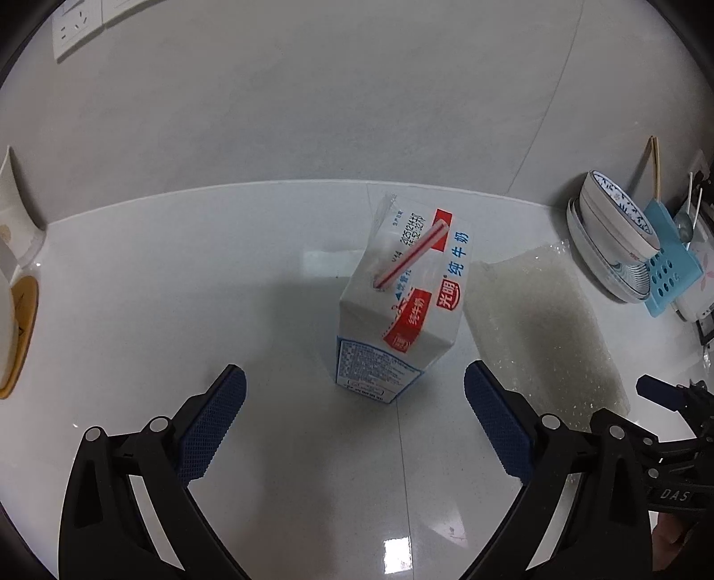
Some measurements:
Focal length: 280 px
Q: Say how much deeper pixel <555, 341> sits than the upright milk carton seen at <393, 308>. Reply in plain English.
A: About 0.116m further away.
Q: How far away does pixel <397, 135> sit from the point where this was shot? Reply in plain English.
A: Estimated at 0.248m.
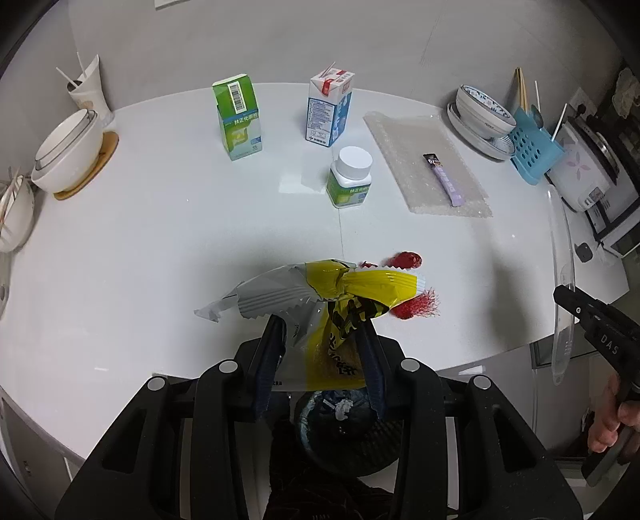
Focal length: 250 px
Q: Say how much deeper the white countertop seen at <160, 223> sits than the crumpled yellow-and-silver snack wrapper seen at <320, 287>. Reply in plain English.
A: About 0.161m further away.
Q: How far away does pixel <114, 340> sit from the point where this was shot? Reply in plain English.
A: Estimated at 0.195m.
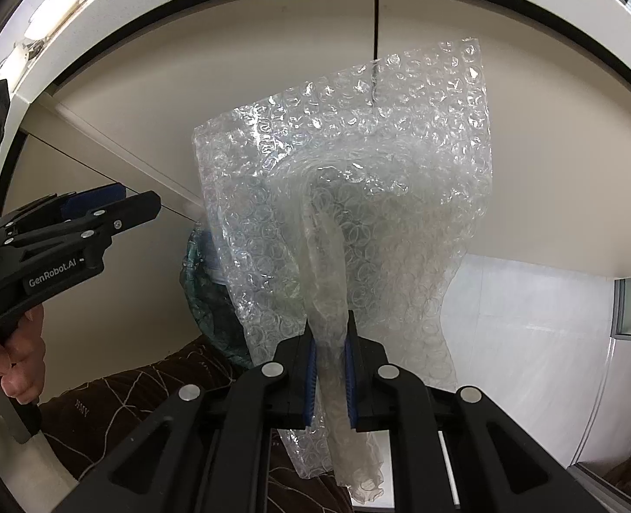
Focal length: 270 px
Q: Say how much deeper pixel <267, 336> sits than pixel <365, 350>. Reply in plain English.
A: About 0.048m further away.
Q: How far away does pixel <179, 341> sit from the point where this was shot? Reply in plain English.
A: Estimated at 0.628m.
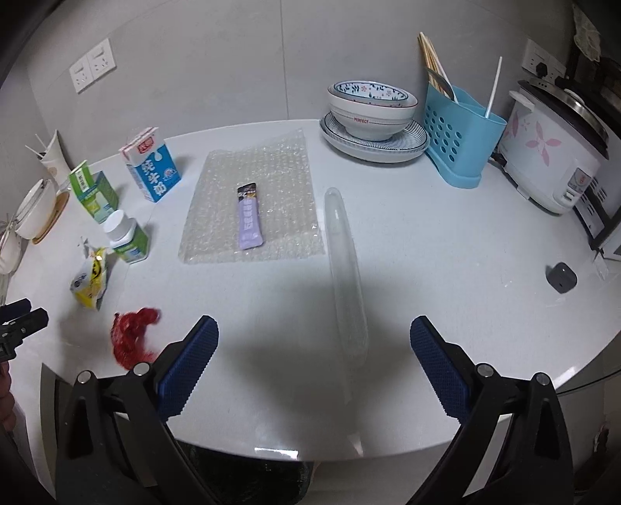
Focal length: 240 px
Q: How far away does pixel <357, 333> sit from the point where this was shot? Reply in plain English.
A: Estimated at 0.213m.
